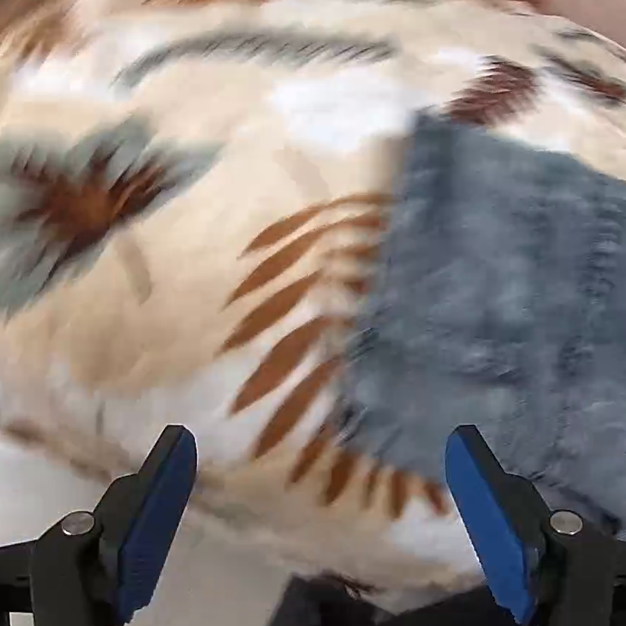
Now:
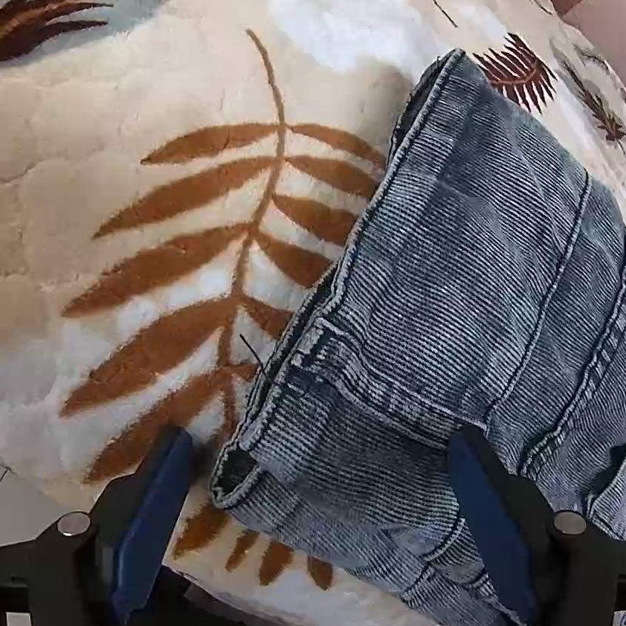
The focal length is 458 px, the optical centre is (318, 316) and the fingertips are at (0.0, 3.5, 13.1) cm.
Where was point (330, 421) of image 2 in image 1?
[396, 363]
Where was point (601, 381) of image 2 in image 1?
[610, 295]
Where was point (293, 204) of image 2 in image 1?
[345, 250]
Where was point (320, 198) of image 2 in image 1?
[361, 241]
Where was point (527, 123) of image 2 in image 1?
[489, 136]
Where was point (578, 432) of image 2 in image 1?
[607, 341]
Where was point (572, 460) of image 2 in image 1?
[613, 366]
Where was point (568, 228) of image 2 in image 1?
[540, 196]
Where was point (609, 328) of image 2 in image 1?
[599, 254]
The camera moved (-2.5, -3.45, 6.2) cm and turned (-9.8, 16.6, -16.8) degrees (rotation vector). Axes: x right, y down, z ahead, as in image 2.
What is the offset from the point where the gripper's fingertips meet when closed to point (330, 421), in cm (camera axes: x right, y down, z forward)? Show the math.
In image 1: (396, 363)
Lens distortion: small
With the camera's turn undone = (396, 363) rotated by (9.8, -16.6, 16.8) degrees = (259, 286)
Disparity in y = 286 - 421 = -135 px
Pixels from centre = 286 - 316 = -30 px
Depth = (focal length * move down - pixels from centre * move ahead) / disparity = (458 * (-3.45) - (-30) * 6.2) / (-135) = (-1580.1 - (-186)) / (-135) = -1394.1 / (-135) = 10.3 cm
Right of the camera = (x - centre x) * depth / focal length = (330 - 318) * 10.3 / 458 = 0.3 cm
Down from the camera = (y - centre y) * depth / focal length = (421 - 316) * 10.3 / 458 = 2.4 cm
Offset = (right, down, depth) - fingertips = (0.3, 2.4, 10.3) - (0.0, 3.5, 13.1) = (0.3, -1.1, -2.8) cm
Would the fingertips close on that exact spot? maybe
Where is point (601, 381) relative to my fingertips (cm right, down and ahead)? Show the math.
In image 1: (610, 295)
Lens distortion: large, but it has little effect on this depth
With the camera's turn undone = (610, 295) rotated by (9.8, -16.6, 16.8) degrees = (457, 282)
Disparity in x = 457 - 601 = -144 px
Pixels from centre = 457 - 318 = 139 px
Depth = (focal length * move right - pixels from centre * move ahead) / disparity = (458 * (-2.5) - 139 * 6.2) / (-144) = (-1145 - 861.8) / (-144) = -2006.8 / (-144) = 13.9 cm
Right of the camera ≈ 10.1 cm
Down from the camera ≈ 2.3 cm
Offset = (right, down, depth) - fingertips = (10.1, 2.3, 13.9) - (0.0, 3.5, 13.1) = (10.1, -1.2, 0.8) cm
Would the fingertips close on that exact spot? no
